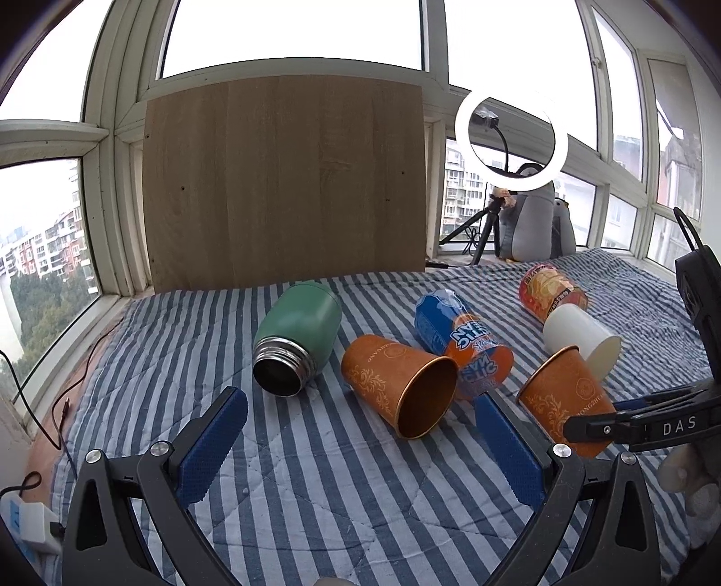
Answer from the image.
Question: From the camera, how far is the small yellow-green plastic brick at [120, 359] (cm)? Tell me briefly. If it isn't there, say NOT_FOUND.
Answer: NOT_FOUND

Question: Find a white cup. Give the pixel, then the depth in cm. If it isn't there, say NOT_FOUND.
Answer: [581, 338], 25 centimeters

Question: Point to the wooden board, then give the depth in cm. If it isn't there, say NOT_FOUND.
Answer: [284, 180], 47 centimeters

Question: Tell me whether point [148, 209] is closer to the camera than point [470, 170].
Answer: yes

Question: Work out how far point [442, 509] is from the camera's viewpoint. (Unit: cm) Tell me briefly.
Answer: 16 centimeters, roughly.

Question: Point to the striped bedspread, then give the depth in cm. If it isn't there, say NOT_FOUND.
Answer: [316, 473], 19 centimeters

